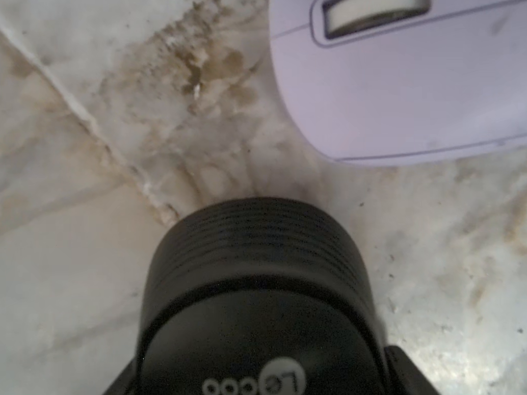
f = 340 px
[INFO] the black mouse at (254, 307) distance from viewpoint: 68 mm.
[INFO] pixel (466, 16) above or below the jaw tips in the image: Above.
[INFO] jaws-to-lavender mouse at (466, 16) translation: Right: 35 mm, up: 84 mm, forward: 2 mm.
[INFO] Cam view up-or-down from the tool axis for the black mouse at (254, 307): Up.
